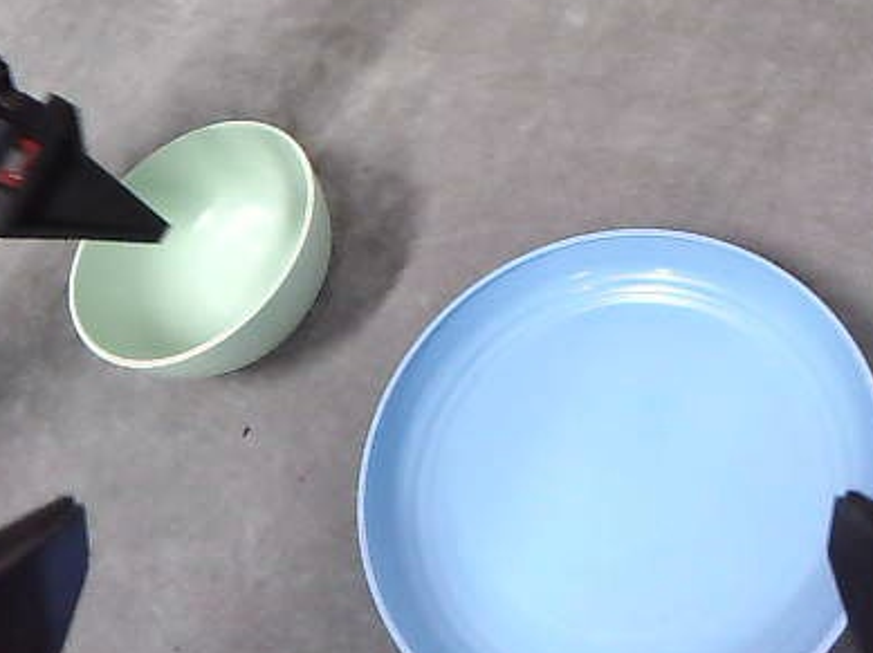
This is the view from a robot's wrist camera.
**Work out how far the gripper fingertips are from the green bowl near x=203, y=299. Answer in centimeters. Number only.**
41.8

**distance gripper fingertips→the blue plate near x=616, y=443? Answer in centimeters. Number only.**
28.1

